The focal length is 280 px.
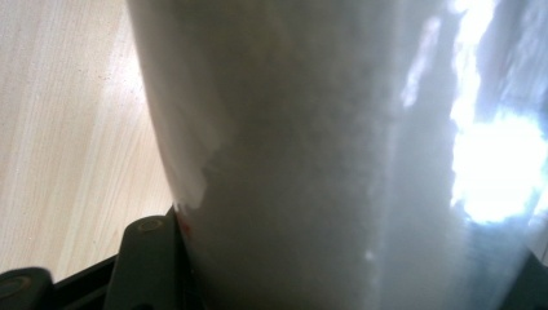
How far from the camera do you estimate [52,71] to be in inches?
6.64

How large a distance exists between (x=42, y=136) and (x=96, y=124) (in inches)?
1.78

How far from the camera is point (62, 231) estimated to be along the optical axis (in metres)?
0.212

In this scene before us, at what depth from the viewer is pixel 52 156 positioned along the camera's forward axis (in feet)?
0.608

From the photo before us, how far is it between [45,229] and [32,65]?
0.113 metres

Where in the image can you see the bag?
(336,149)

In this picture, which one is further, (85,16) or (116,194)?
(116,194)

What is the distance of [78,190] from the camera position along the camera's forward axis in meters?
0.216

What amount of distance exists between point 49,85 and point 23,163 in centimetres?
4.9

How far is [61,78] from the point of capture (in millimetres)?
176

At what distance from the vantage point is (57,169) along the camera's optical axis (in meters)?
0.192

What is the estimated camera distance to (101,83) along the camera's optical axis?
0.210 metres

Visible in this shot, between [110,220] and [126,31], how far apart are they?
0.173 meters

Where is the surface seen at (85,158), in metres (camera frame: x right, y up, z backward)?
(-0.144, -0.003, -0.215)

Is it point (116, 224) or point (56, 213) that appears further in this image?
point (116, 224)

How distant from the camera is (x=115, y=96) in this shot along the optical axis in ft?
0.752

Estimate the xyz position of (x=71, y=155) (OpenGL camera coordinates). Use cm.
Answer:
(-14.6, -0.1, -20.1)
